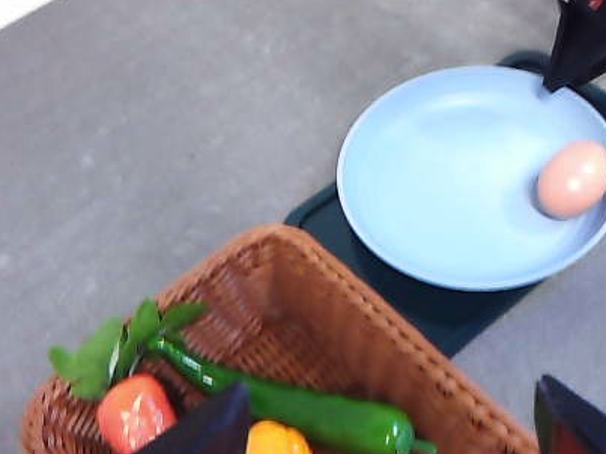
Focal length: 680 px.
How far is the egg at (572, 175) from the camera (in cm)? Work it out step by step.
True size: about 4.5 cm
Edge pixels: (557, 153), (592, 206)
Apparent size = sqrt((592 - 557)^2 + (206 - 153)^2) = 64 px
Distance = focal length * true size / apparent size = 680 * 4.5 / 64 = 47.8 cm
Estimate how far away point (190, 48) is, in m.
0.651
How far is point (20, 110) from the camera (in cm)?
62.9
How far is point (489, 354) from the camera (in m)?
0.445
